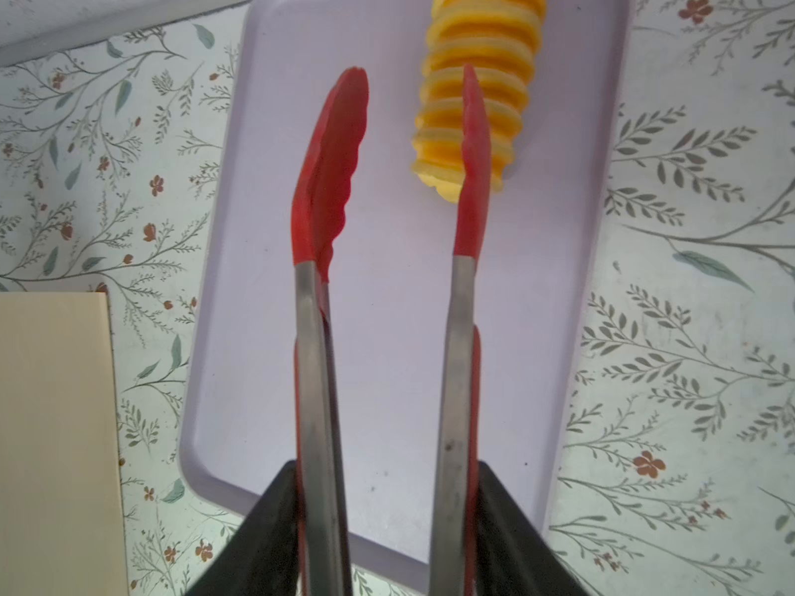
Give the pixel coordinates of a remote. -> not found
